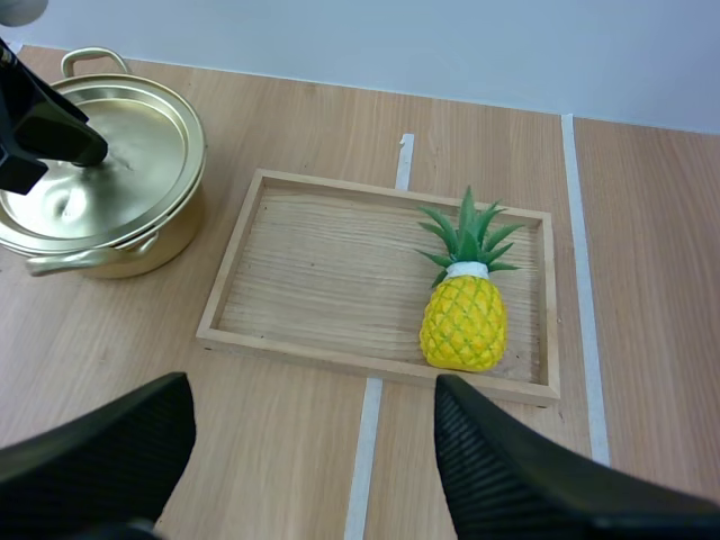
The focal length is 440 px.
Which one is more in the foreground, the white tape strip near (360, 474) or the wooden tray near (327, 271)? The white tape strip.
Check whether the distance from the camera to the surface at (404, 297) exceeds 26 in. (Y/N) N.
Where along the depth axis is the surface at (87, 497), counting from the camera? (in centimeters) 7.4 cm.
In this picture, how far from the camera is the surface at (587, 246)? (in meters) 0.384 m.
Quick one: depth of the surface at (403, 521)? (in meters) 0.282 m.
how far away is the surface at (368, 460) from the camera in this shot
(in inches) 11.8 in.
